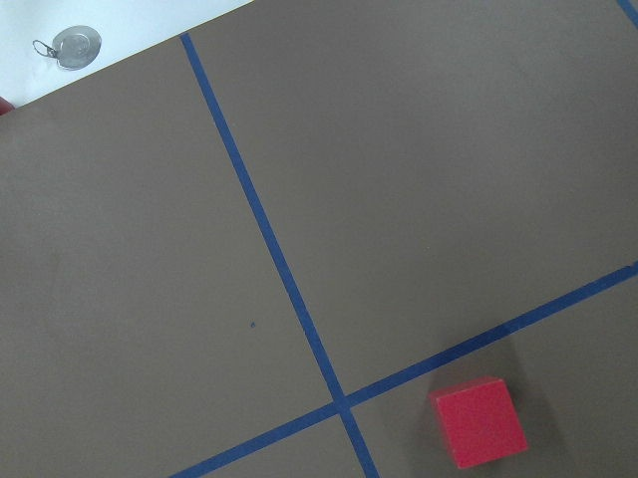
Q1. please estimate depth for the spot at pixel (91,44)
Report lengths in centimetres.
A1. Close to 59.0 centimetres.

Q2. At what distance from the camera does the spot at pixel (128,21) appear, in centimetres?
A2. Around 58.9 centimetres.

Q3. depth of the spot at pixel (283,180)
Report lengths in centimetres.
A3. It's 43.8 centimetres away.

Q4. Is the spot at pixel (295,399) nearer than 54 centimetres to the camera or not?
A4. Yes.

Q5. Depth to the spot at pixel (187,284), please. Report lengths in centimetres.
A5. The depth is 42.4 centimetres.

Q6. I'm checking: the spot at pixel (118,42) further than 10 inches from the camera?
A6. Yes.

